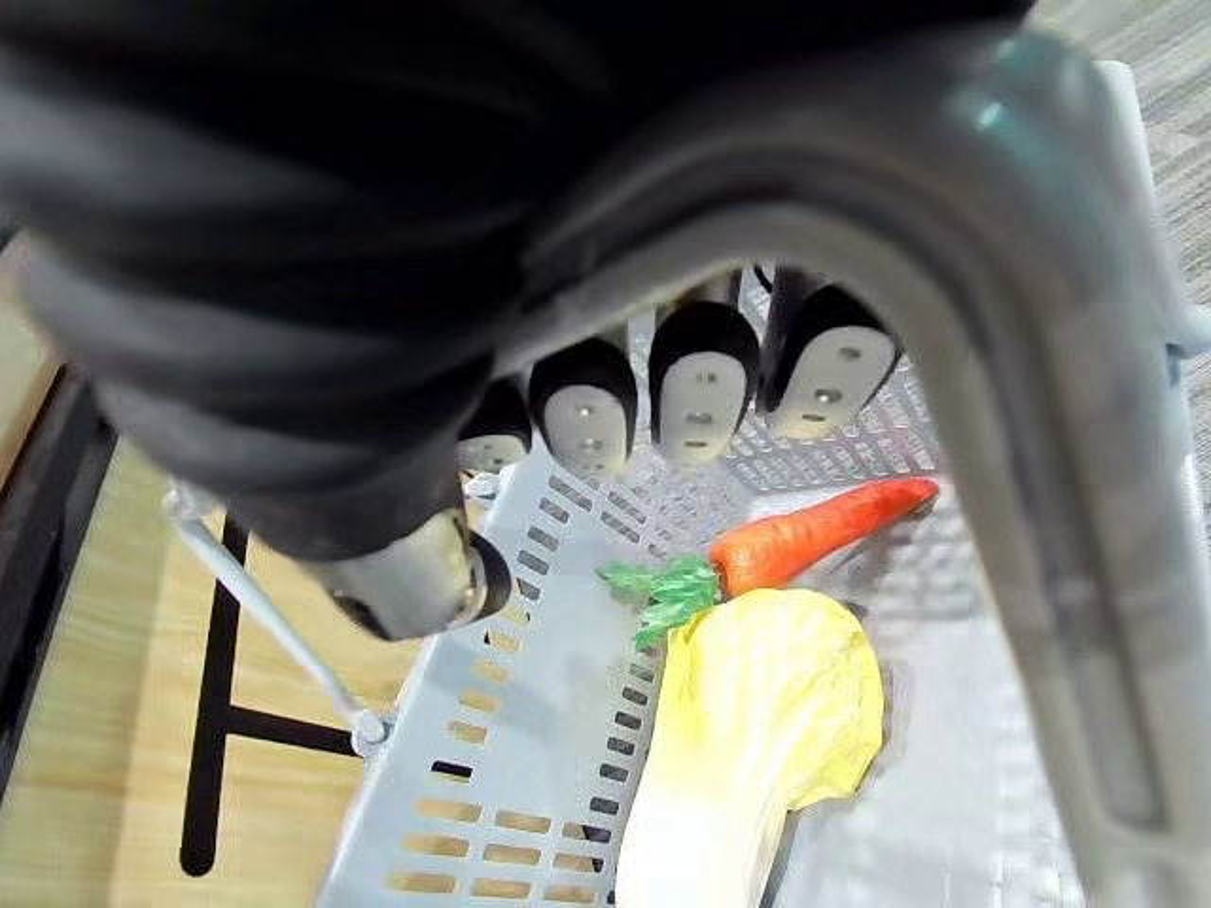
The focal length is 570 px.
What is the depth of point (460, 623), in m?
0.098
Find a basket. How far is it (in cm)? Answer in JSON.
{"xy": [498, 789], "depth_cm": 24.4}
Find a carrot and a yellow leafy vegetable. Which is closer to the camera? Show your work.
Carrot: pixel (763, 553), depth ≈ 30.9 cm
Yellow leafy vegetable: pixel (771, 689), depth ≈ 26.0 cm
Depths: 26.0 < 30.9
Closer: yellow leafy vegetable
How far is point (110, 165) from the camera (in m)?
0.039
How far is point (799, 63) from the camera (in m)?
0.040
